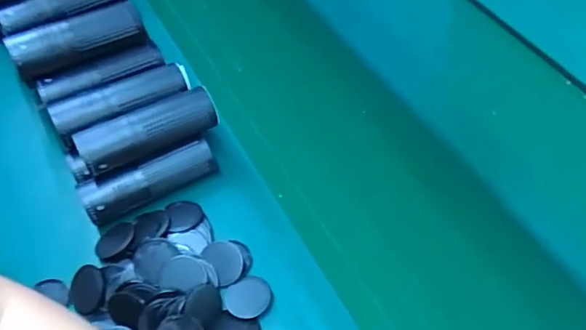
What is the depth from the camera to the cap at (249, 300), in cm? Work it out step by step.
Edge pixels: (221, 297), (273, 297)
Actual span across the view ~ 5.6 cm
Span in the image = 273 - 221 = 52 px
Focal length ~ 500 px
Depth = focal length * actual span / span in the image = 500 * 5.6 / 52 = 53.8 cm
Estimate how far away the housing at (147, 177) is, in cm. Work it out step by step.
Edge pixels: (83, 207), (211, 152)
Actual span across the view ~ 17.0 cm
Span in the image = sqrt((211 - 83)**2 + (207 - 152)**2) = 139 px
Depth = focal length * actual span / span in the image = 500 * 17.0 / 139 = 61.2 cm
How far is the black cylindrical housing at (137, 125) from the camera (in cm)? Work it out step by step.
Edge pixels: (75, 164), (216, 110)
Actual span across the view ~ 17.8 cm
Span in the image = sqrt((216 - 75)**2 + (164 - 110)**2) = 151 px
Depth = focal length * actual span / span in the image = 500 * 17.8 / 151 = 58.9 cm
